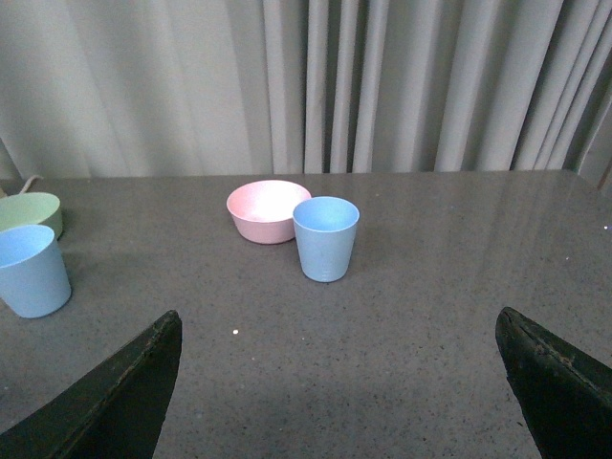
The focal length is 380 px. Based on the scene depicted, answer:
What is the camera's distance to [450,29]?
0.600m

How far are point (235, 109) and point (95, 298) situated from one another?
37.1 cm

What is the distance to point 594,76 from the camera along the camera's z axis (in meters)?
0.593

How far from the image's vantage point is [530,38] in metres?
0.571

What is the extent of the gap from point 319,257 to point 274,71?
0.334 m

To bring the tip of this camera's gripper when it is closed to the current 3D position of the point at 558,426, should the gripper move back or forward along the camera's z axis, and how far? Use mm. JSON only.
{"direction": "back", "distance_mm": 22}

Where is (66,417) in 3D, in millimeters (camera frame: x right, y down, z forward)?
(-40, 31, 63)

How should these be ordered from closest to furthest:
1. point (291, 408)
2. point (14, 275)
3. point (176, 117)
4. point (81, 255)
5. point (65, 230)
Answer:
1. point (291, 408)
2. point (14, 275)
3. point (81, 255)
4. point (65, 230)
5. point (176, 117)

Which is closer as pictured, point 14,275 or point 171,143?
point 14,275

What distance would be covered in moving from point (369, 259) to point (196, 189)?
0.338 metres

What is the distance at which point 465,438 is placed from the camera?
29.8 centimetres

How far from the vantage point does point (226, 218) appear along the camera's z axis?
1.902ft

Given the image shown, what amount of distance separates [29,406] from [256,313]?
0.215 meters

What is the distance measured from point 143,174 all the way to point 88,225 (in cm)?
17.8

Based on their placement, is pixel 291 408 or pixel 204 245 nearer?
pixel 291 408

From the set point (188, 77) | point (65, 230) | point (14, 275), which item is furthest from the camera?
point (188, 77)

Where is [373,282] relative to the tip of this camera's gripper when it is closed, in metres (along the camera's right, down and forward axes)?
(0.072, 0.035, 0.354)

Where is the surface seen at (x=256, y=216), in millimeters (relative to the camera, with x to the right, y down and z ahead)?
(-75, -26, 577)

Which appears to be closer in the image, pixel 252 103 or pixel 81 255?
pixel 81 255

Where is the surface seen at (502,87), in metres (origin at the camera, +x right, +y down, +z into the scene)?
(0.328, -0.245, 0.632)

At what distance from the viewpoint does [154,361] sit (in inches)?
3.25

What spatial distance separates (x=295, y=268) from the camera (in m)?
0.478

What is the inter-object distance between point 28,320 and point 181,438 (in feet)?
0.783

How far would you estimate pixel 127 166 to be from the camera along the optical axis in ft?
2.312

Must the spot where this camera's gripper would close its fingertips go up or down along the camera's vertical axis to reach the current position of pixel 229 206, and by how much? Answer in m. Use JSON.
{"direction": "up", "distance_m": 0.061}

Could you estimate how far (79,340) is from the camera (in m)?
0.386

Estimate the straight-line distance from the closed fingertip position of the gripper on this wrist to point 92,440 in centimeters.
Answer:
5.9
